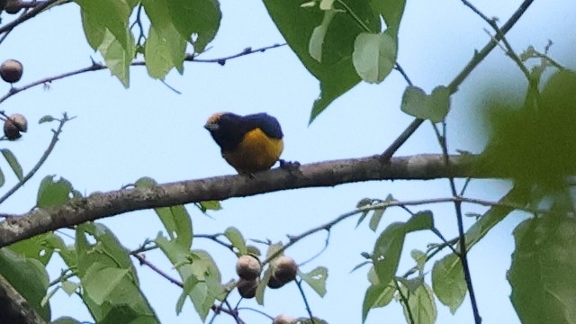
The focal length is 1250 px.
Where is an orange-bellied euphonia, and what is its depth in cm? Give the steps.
Pixel: (247, 139)
Endpoints: (206, 122), (281, 153)
Size in the image = √((281 − 206)² + (153 − 122)²) = 81 px
True size ≈ 7.3 cm
Distance from the camera = focal length × true size ÷ size in the image = 1250 × 7.3 ÷ 81 = 112.7 cm
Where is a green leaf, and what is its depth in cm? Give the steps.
Pixel: (194, 274)
Endpoints: (159, 235), (213, 302)
Size in the image = √((213 − 159)² + (302 − 235)²) = 86 px
True size ≈ 6.4 cm
Distance from the camera = focal length × true size ÷ size in the image = 1250 × 6.4 ÷ 86 = 93.0 cm
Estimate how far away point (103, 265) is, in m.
0.891
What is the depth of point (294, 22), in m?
0.731
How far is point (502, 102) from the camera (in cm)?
46.1
